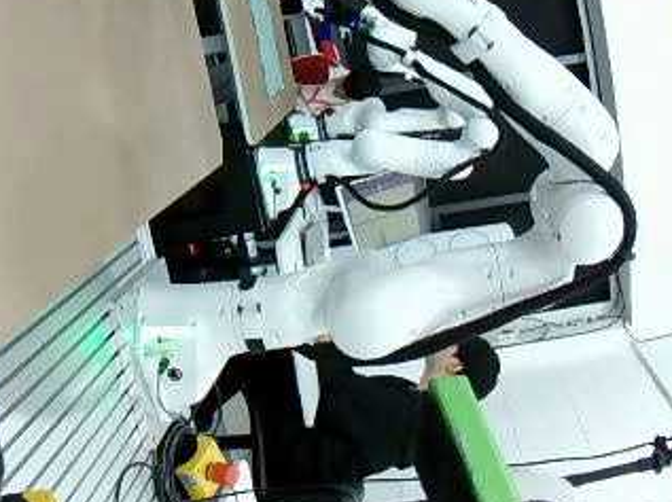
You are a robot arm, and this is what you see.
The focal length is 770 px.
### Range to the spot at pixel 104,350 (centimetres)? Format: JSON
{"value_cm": 97.8}

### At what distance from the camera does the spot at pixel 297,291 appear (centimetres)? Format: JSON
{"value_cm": 109.0}

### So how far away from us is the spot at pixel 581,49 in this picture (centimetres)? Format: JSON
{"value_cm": 427.8}

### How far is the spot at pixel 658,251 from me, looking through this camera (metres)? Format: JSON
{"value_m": 4.128}

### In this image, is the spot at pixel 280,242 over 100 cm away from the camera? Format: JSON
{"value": true}

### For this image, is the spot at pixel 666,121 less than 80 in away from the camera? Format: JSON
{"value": false}

